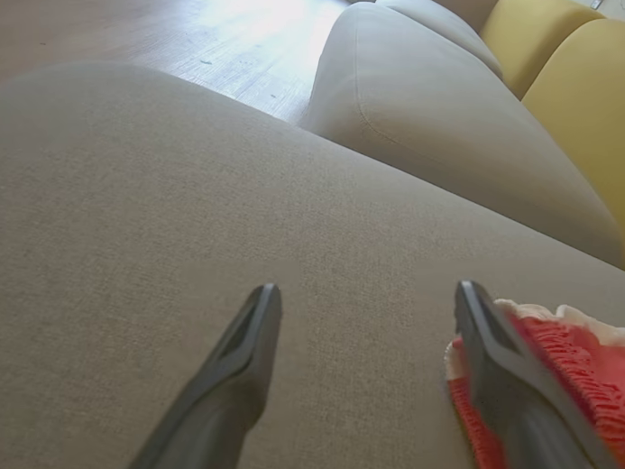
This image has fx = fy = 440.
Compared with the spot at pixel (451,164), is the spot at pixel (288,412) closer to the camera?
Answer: yes
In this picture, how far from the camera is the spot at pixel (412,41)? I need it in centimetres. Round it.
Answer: Its depth is about 108 cm.
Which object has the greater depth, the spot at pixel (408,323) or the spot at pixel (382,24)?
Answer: The spot at pixel (382,24) is further.
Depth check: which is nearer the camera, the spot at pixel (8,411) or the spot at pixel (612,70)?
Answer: the spot at pixel (8,411)
